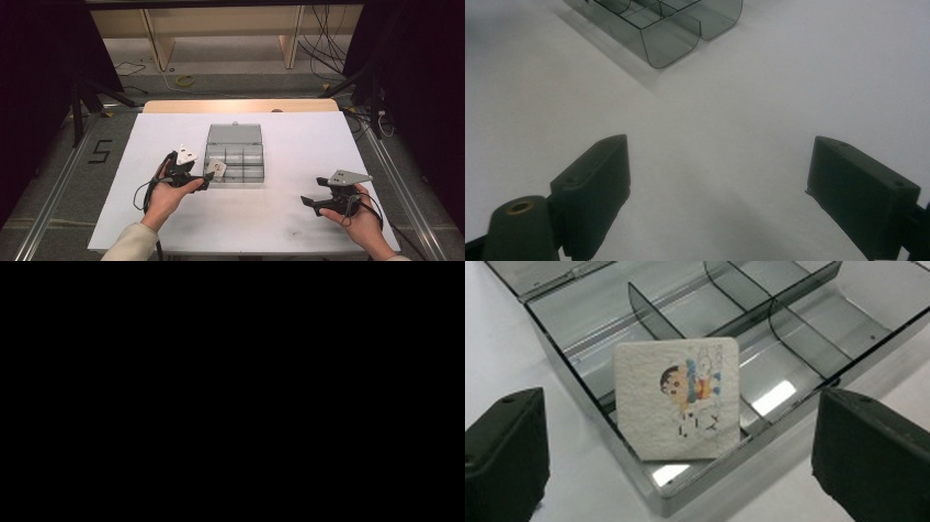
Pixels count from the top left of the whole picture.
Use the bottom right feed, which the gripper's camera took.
Any idea how wide the card at pixel (678, 400) is? I need it in centimetres. Format: JSON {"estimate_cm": 5.8}
The open box at pixel (886, 268) is how far from the camera? I need it in centimetres. Format: JSON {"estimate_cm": 21.8}
